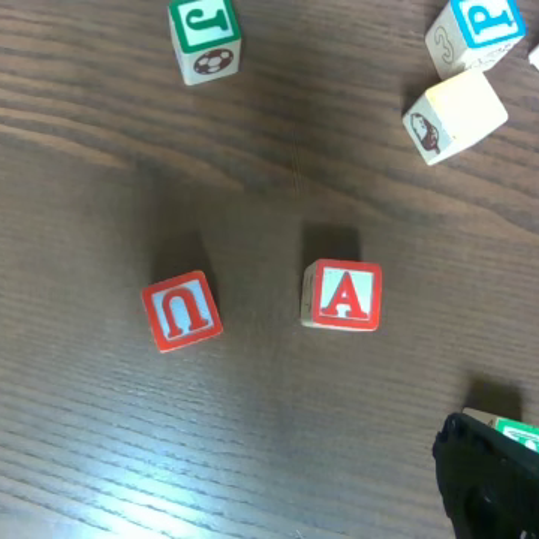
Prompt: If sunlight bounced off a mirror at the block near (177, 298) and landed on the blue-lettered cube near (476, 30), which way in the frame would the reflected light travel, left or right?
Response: right

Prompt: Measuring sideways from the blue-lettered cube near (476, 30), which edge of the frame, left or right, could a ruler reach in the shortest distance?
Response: right

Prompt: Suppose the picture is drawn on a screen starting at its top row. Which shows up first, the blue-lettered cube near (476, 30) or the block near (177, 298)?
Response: the blue-lettered cube

